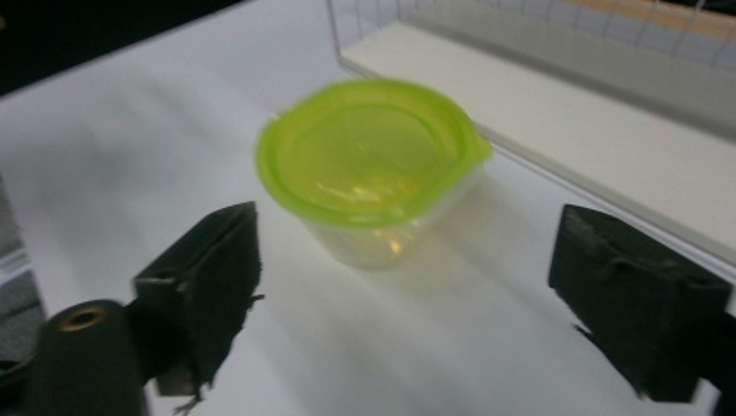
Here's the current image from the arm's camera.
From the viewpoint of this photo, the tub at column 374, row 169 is 18 centimetres away.
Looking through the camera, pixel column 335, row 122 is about 20 centimetres away.
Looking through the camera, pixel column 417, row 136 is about 19 centimetres away.
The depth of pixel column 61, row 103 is 35 centimetres.
